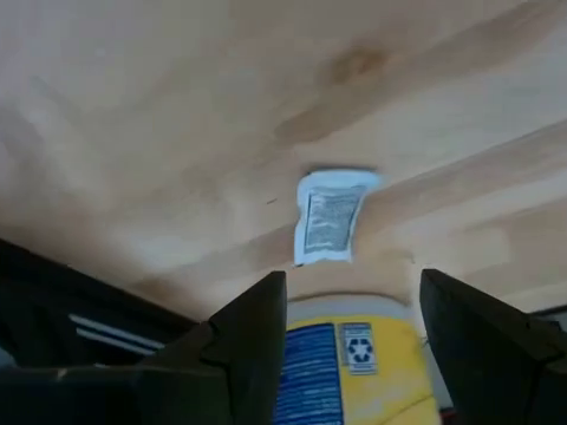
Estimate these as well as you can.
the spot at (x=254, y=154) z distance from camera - 13.0 cm.
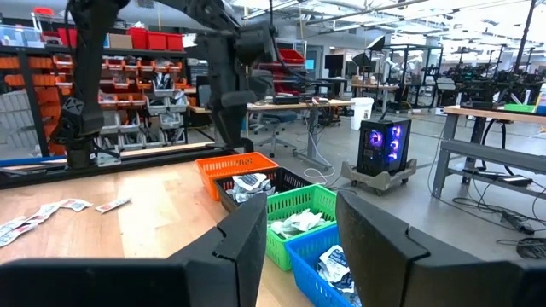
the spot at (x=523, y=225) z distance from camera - 184.0 cm.
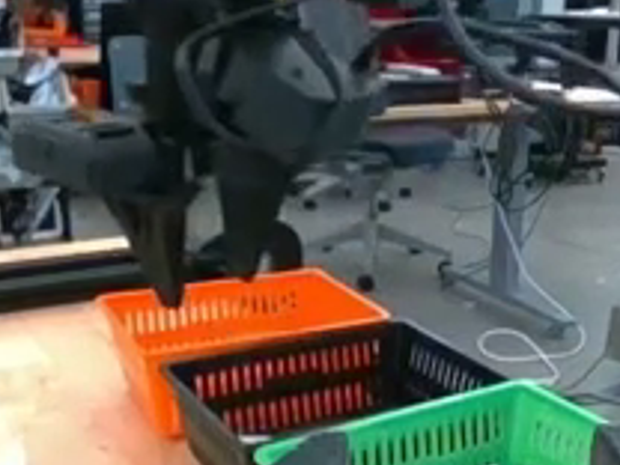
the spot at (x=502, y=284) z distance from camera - 323.9 cm.
